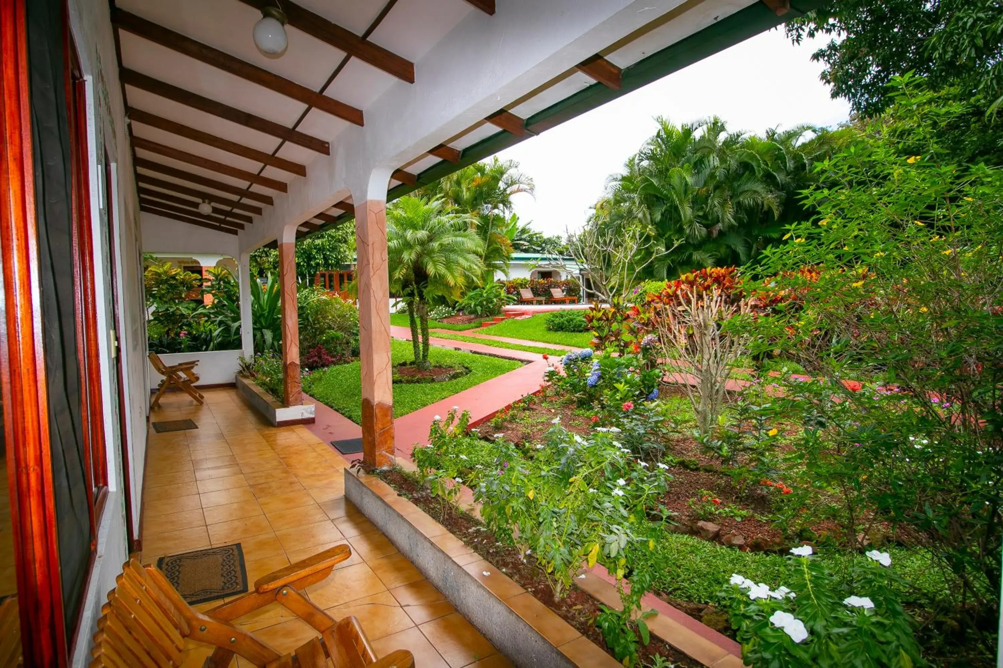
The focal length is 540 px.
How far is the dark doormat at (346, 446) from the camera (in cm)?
643.8
